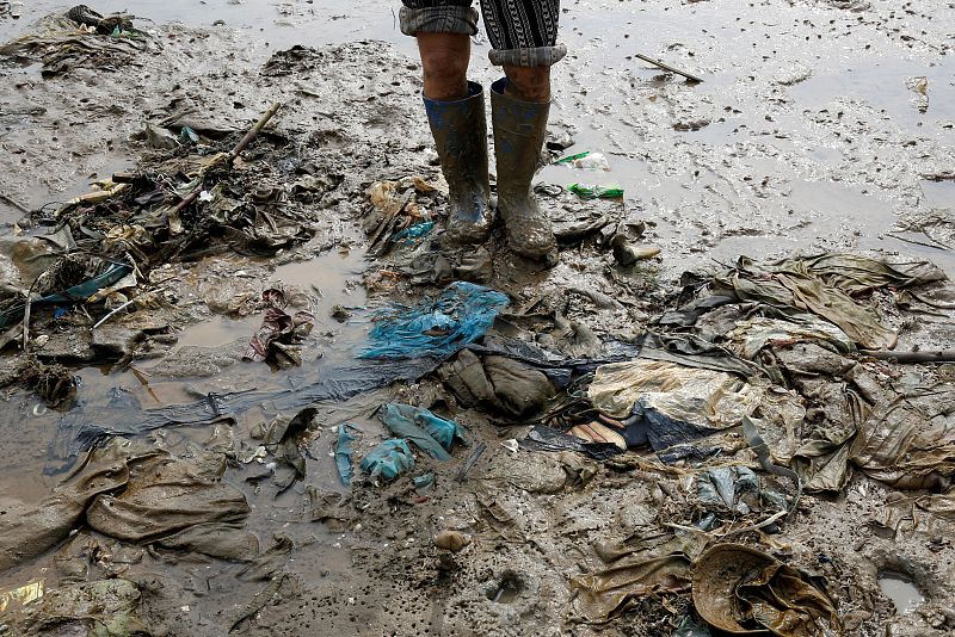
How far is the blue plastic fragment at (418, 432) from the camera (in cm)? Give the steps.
Endpoints: (384, 405), (454, 445)
Physical size ≈ 29.2 cm
Apparent size = √((454 − 384)² + (445 − 405)²) = 81 px
Focal length ≈ 740 px
Depth = focal length × physical size / apparent size = 740 × 29.2 / 81 = 266.8 cm
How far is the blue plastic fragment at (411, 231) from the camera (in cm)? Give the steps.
Endpoints: (393, 240), (434, 226)
Physical size ≈ 22.1 cm
Apparent size = √((434 − 393)² + (240 − 226)²) = 43 px
Depth = focal length × physical size / apparent size = 740 × 22.1 / 43 = 380.3 cm
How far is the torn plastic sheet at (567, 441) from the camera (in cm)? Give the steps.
Endpoints: (526, 433), (621, 452)
Physical size ≈ 34.2 cm
Apparent size = √((621 − 526)² + (452 − 433)²) = 97 px
Depth = focal length × physical size / apparent size = 740 × 34.2 / 97 = 260.9 cm
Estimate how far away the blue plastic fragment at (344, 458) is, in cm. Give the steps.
Endpoints: (344, 424), (343, 485)
Physical size ≈ 21.8 cm
Apparent size = √((344 − 343)² + (485 − 424)²) = 61 px
Depth = focal length × physical size / apparent size = 740 × 21.8 / 61 = 264.5 cm
